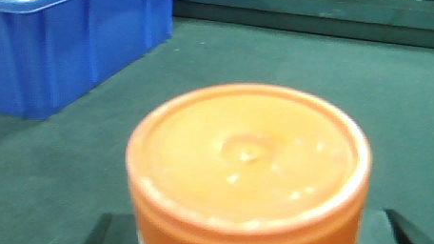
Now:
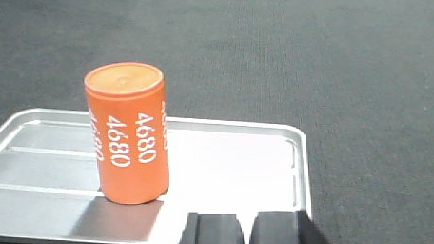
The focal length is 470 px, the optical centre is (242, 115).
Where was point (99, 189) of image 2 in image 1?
out of view
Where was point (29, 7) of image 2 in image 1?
[194, 79]
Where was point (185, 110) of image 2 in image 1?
hidden
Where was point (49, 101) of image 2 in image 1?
hidden
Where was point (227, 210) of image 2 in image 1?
out of view
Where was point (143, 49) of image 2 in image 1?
hidden
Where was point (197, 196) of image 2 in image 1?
out of view
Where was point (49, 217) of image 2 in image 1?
out of view
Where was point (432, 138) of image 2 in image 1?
out of view
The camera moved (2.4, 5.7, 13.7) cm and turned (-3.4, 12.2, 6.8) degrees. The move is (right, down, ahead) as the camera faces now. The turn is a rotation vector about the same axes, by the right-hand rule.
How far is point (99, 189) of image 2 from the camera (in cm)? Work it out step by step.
In image 1: out of view, so can't triangulate
Depth by eye ≈ 31.3 cm
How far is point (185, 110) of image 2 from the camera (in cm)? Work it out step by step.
In image 1: hidden, so can't triangulate
Depth by eye ≈ 41.8 cm
